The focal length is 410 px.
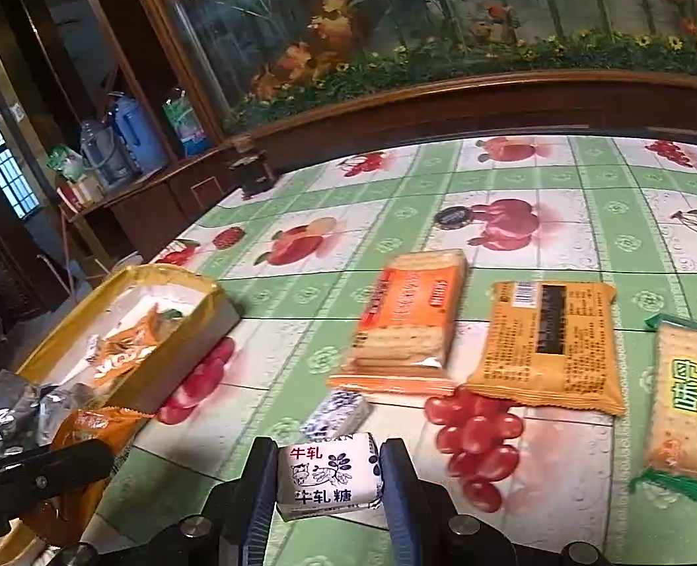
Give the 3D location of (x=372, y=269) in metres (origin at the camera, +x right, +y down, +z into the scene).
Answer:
(0.019, -0.011, 0.326)

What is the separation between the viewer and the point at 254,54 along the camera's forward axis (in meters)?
1.228

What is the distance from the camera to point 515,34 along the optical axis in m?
0.935

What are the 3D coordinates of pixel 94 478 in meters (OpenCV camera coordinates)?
(-0.111, 0.082, 0.137)

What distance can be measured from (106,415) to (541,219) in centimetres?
33.8

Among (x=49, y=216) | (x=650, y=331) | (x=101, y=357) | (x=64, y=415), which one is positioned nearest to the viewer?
(x=650, y=331)

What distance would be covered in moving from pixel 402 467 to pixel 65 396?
0.282 metres

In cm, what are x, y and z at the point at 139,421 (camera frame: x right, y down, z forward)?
(-9.9, 6.2, 16.5)

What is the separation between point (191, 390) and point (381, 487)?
8.29 inches

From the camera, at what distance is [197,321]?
288 mm

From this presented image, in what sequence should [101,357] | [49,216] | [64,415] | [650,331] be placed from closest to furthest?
[650,331]
[64,415]
[101,357]
[49,216]

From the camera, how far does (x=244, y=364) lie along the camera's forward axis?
0.914 ft

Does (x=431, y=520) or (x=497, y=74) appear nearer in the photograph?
(x=431, y=520)

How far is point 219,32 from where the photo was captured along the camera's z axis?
120.3 cm

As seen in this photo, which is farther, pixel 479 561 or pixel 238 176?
pixel 238 176

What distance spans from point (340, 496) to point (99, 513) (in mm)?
208

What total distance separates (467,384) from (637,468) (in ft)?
0.311

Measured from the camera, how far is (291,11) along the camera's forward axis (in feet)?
3.553

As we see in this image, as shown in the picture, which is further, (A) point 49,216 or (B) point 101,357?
(A) point 49,216

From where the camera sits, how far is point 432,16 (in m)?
0.999

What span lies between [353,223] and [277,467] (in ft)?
1.049

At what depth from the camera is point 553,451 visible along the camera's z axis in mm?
156

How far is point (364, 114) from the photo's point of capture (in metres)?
1.177
